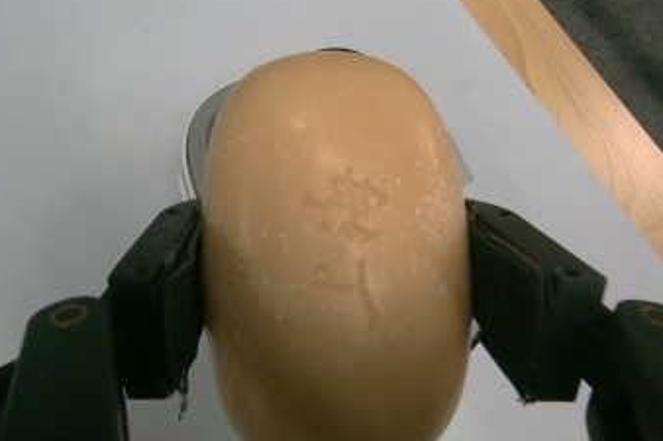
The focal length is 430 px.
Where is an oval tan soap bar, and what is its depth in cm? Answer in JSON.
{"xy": [336, 283], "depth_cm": 7.3}
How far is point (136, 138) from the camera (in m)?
0.204
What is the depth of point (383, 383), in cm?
7.3
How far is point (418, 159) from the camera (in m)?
0.082
